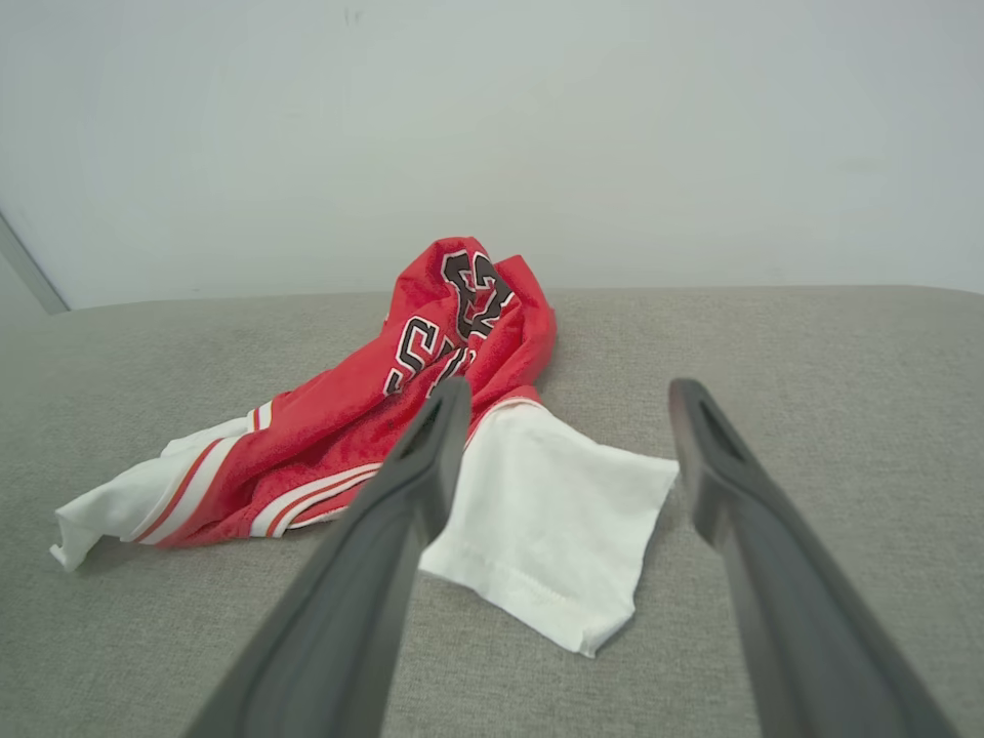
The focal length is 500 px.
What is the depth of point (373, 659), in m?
0.061
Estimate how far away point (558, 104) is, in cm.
54.2
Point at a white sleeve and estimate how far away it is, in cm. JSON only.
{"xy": [561, 495], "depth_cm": 22.9}
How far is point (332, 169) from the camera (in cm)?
61.4
